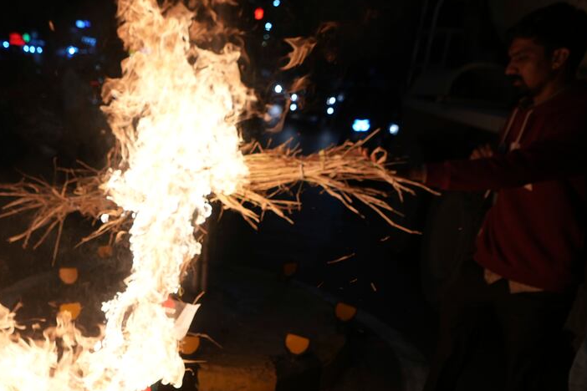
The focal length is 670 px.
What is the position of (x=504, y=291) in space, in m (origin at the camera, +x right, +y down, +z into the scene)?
(1.18, 0.57, 4.14)

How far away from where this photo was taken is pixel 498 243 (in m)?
4.12

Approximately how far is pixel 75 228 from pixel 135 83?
15.9 feet

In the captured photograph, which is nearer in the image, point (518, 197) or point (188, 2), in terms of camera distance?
point (518, 197)

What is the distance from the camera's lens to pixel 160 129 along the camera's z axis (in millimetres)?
3565

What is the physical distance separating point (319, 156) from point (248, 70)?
75.4 inches

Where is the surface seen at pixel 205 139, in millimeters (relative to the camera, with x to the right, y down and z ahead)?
(-482, -293, 3586)

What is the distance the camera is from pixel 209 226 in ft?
18.3

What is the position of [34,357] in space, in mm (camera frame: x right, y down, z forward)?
(-1285, 803, 3091)

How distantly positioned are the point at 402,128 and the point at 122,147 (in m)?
6.89

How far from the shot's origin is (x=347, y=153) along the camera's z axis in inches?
159

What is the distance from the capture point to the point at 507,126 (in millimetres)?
4406

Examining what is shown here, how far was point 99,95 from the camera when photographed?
37.9 feet

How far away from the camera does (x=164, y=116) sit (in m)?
3.64

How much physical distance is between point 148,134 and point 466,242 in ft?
12.5

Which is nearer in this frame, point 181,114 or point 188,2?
point 181,114

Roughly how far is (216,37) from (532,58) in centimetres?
206

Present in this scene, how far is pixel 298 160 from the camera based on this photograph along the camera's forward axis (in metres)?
3.92

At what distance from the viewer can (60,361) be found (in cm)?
328

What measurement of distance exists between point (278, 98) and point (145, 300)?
1279 cm
